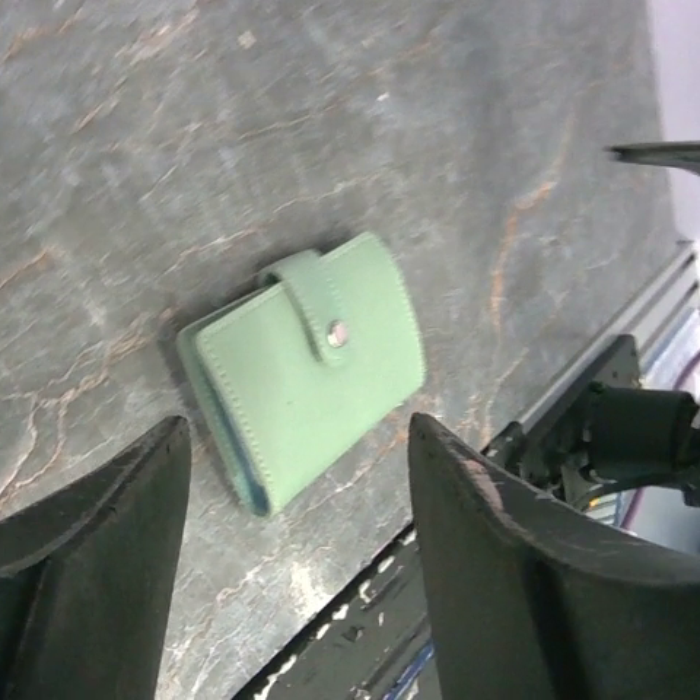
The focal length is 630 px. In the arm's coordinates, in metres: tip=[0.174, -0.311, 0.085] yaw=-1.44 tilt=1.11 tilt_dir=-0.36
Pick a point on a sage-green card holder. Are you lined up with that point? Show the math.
Sage-green card holder: pixel (301, 358)
Spot straight below the gripper: (134, 415)
Error right in the image: about 0.055 m
Error up in the image: about 0.019 m
Image right, in the arm's axes = (cos(yaw), sin(yaw)) = (cos(-1.44), sin(-1.44)) = (0.130, -0.991)
Image up, in the arm's axes = (-sin(yaw), cos(yaw)) = (0.991, 0.130)
Move = error right * image right + error up * image up = 0.055 * (0.130, -0.991) + 0.019 * (0.991, 0.130) = (0.026, -0.052) m
Target = tip + move = (0.174, -0.311) + (0.026, -0.052) = (0.200, -0.363) m
Length of the move = sqrt(0.026^2 + (-0.052)^2) = 0.058 m
Lined up (within 0.02 m)? 0.058 >= 0.02, so no
